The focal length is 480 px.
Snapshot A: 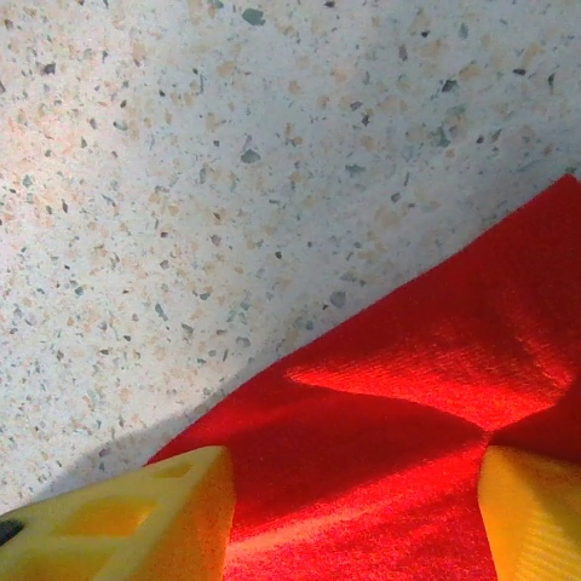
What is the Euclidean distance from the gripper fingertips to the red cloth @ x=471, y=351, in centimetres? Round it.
roughly 3 cm
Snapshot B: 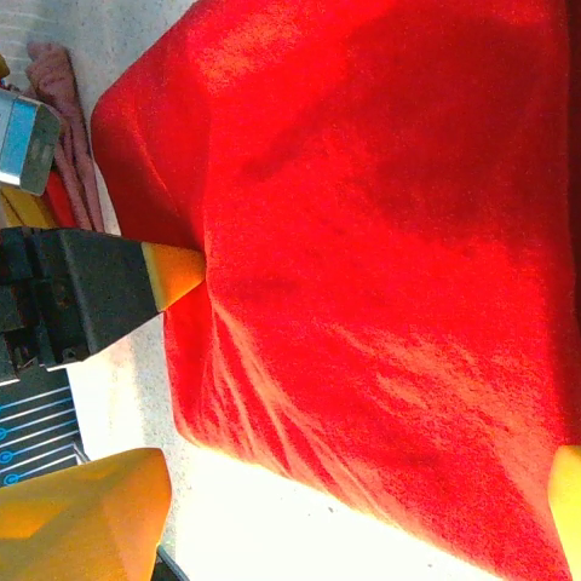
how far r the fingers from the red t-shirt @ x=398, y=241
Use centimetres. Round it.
Estimated at 7 cm.
